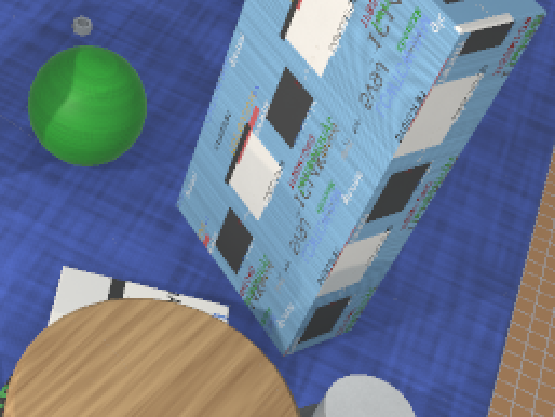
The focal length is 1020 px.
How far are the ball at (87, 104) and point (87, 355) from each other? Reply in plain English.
The distance from the ball at (87, 104) to point (87, 355) is 8.1 inches.
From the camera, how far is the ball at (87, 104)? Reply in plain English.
The camera is separated from the ball at (87, 104) by 17.8 inches.
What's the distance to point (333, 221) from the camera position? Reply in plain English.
Seen from the camera, point (333, 221) lies at a depth of 15.7 inches.
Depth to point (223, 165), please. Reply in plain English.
Along the camera's viewing axis, point (223, 165) is 17.8 inches out.
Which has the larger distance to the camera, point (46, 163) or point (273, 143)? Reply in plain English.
Looking at point (46, 163) and point (273, 143), the one further back is point (46, 163).
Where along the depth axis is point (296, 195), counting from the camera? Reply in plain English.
From the viewpoint of this photo, point (296, 195) is 16.3 inches away.
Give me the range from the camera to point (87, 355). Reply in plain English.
The picture puts point (87, 355) at a depth of 10.6 inches.
